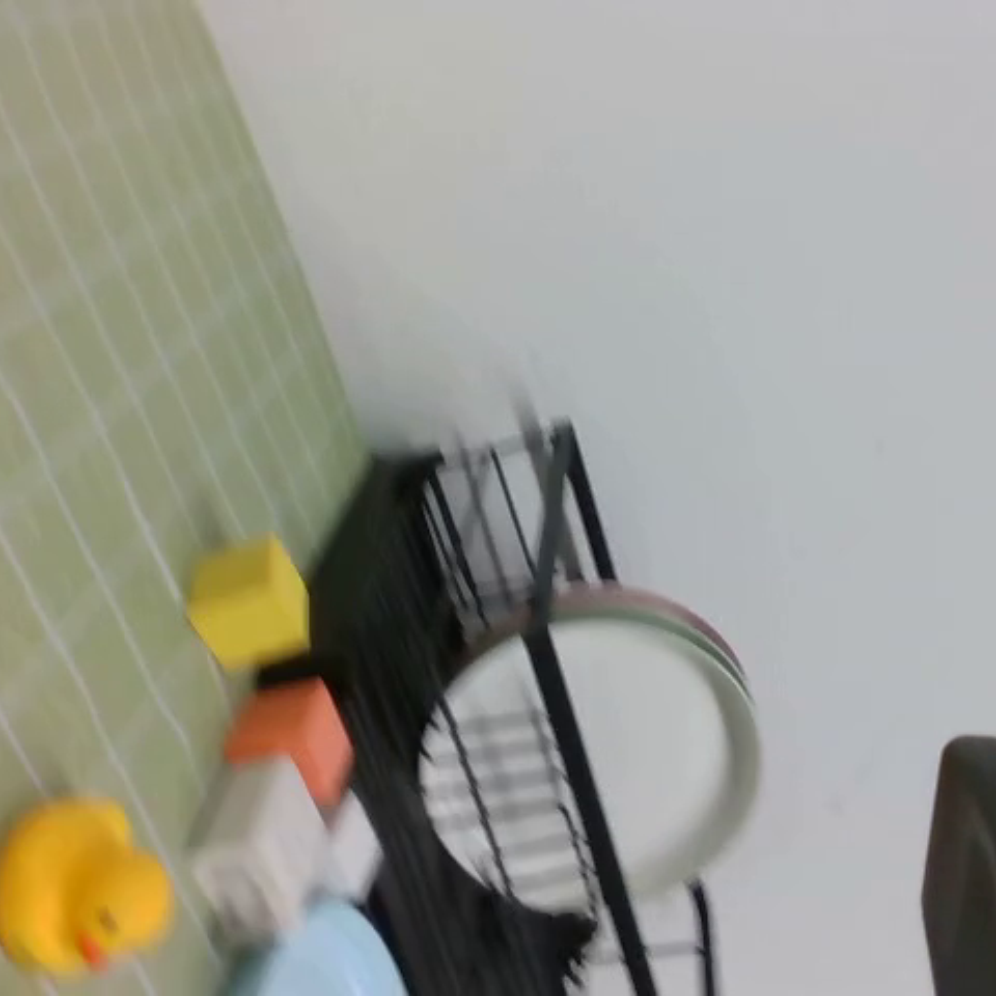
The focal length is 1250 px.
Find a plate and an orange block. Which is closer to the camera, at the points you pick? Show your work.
Plate: pixel (660, 696), depth ≈ 69.6 cm
Orange block: pixel (291, 721), depth ≈ 50.6 cm
Depths: 50.6 < 69.6
Closer: orange block
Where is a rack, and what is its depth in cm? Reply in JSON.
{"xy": [461, 540], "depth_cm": 82.8}
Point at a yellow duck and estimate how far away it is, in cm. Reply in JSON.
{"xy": [79, 901], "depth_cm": 34.2}
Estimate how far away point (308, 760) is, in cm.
50.0
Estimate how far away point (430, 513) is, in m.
0.78
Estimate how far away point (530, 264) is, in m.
0.78
